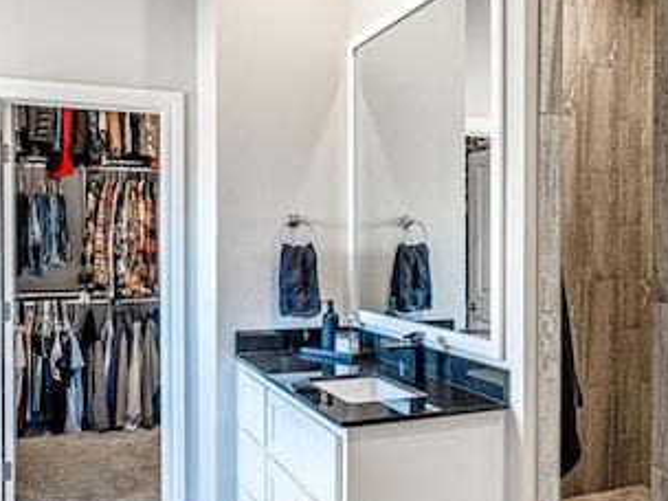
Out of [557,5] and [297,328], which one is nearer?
[557,5]

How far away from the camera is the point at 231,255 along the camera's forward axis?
309 centimetres

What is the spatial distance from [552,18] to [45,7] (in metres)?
2.25

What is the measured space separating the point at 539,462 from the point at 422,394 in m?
0.42

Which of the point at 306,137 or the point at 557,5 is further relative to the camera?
the point at 306,137

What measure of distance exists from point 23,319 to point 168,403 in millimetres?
2005

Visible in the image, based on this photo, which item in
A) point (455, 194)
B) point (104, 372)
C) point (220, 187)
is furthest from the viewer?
point (104, 372)

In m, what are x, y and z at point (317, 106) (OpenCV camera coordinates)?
(-0.07, -0.63, 3.23)

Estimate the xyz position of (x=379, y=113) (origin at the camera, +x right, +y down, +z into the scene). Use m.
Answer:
(0.19, -0.57, 3.04)

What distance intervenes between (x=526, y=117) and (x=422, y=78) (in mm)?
722

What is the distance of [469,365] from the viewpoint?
7.66 ft

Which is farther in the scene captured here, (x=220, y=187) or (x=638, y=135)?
(x=638, y=135)

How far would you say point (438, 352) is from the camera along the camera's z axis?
253 cm

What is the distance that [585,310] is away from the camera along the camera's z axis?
11.8 feet

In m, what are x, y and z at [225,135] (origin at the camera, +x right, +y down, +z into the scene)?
(-0.45, -0.48, 3.06)

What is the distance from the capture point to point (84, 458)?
178 inches

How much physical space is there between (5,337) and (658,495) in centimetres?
264

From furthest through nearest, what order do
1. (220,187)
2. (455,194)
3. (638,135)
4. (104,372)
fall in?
(104,372) > (638,135) > (220,187) > (455,194)

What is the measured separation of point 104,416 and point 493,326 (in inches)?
144

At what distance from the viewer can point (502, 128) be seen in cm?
215

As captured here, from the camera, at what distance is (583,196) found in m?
3.59

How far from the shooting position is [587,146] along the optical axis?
11.8 ft

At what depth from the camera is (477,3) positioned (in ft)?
7.51
